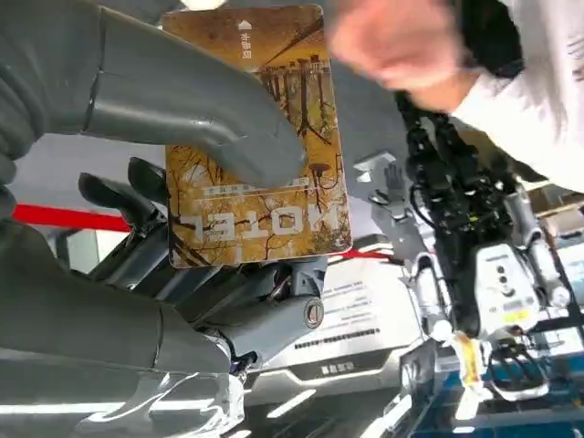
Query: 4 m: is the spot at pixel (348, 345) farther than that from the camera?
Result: yes
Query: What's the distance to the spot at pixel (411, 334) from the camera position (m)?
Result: It's roughly 7.02 m from the lens.
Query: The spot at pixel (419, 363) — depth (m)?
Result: Estimated at 4.97 m.
